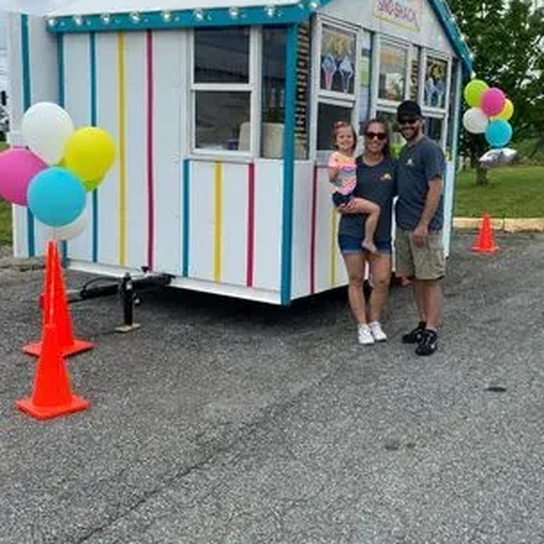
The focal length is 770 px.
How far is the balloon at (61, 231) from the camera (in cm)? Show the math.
Edge pixels: (41, 230), (87, 215)
Physical size ≈ 35.4 cm
Size in pixels = √((87 − 41)² + (230 − 215)²) = 48 px
Depth = focal length × physical size ÷ size in pixels = 770 × 35.4 ÷ 48 = 567.9 cm
